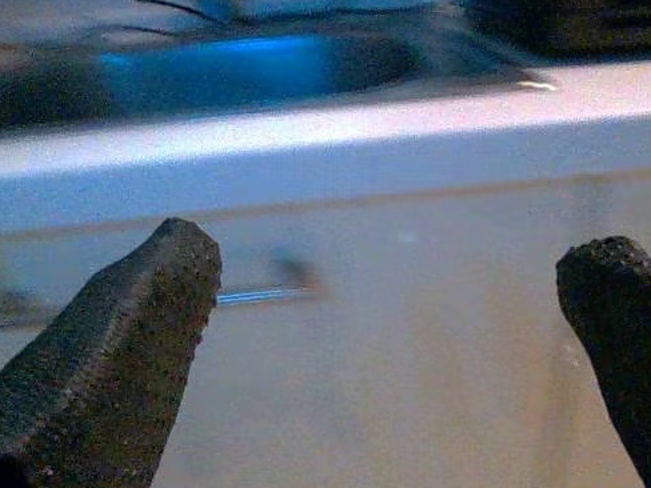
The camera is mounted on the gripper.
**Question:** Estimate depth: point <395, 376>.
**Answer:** Maybe 401 mm.

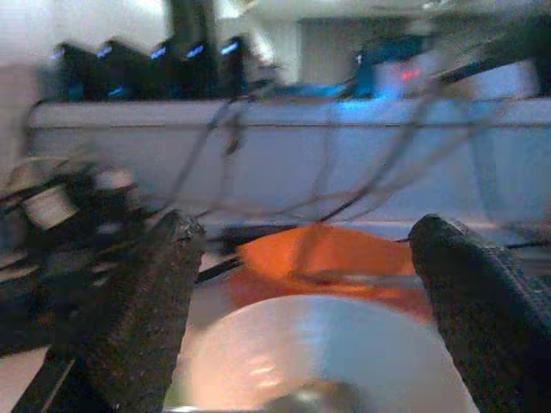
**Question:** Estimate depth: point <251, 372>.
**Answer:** Maybe 233 mm.

